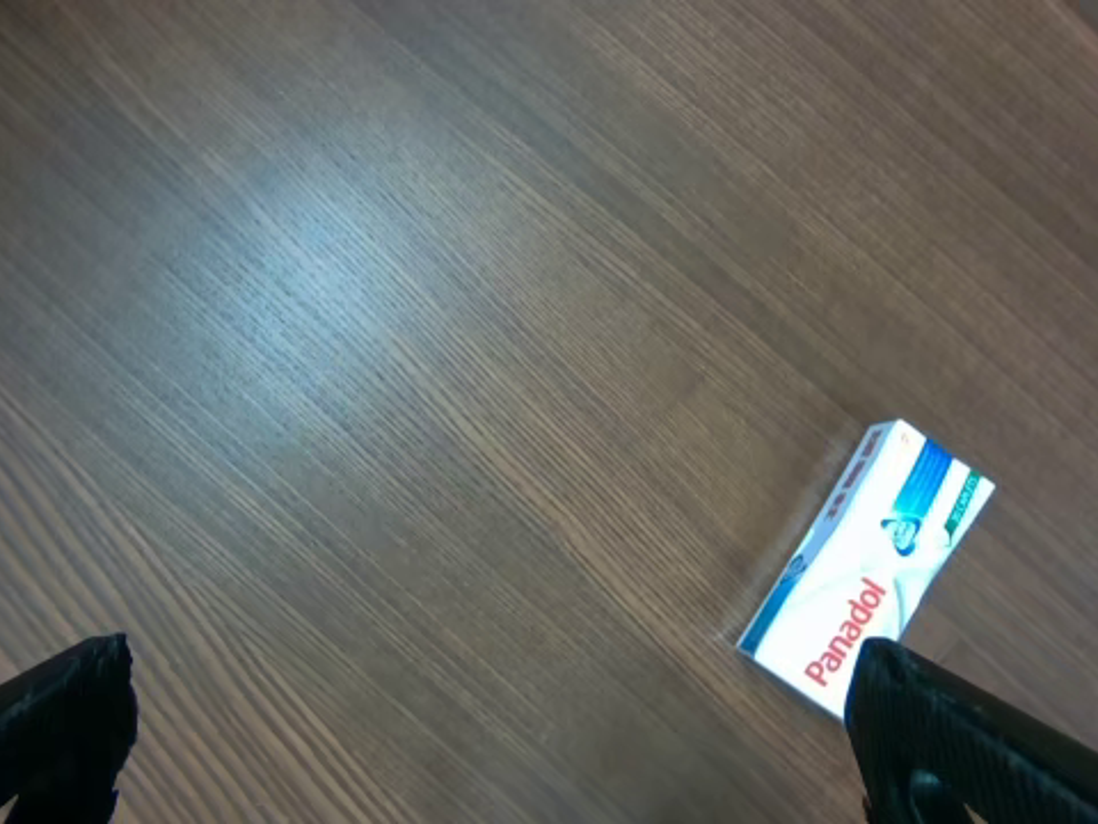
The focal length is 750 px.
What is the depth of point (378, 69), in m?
0.348
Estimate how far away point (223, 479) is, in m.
0.316
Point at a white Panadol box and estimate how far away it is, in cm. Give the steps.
Pixel: (902, 504)
Edge pixels: (788, 682), (938, 447)
Span in pixels = √((938 − 788)² + (682 − 447)²) = 279 px
Physical span ≈ 11.9 cm
Depth = focal length × physical span ÷ span in pixels = 750 × 11.9 ÷ 279 = 32.0 cm
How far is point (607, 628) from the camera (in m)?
0.319
